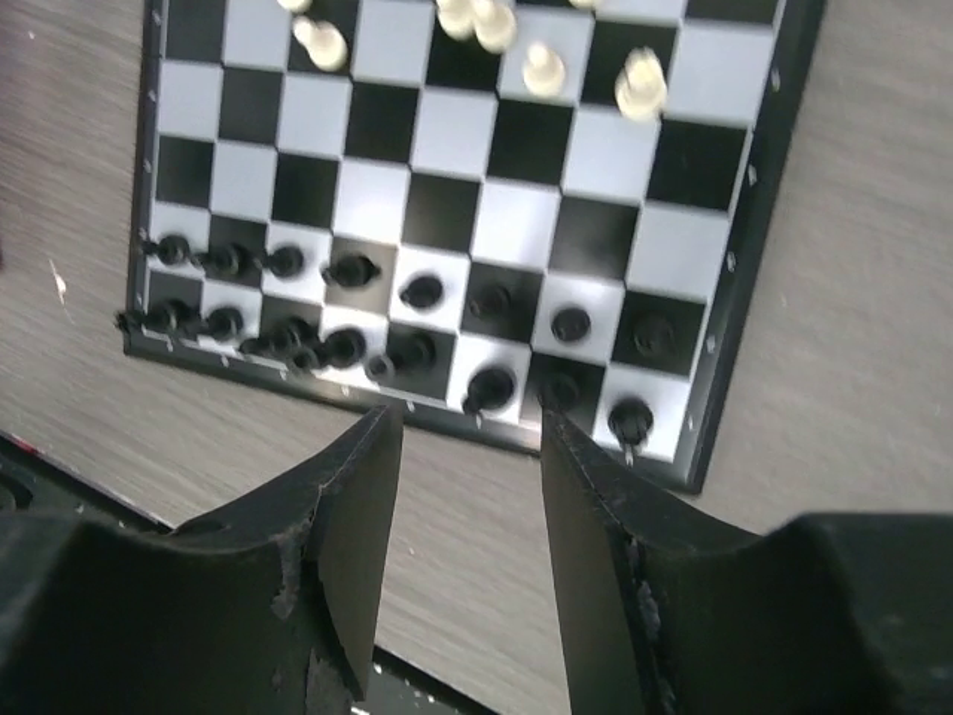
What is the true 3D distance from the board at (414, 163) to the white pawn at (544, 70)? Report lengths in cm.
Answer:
Just about 6.2 cm.
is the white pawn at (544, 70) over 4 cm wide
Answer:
No
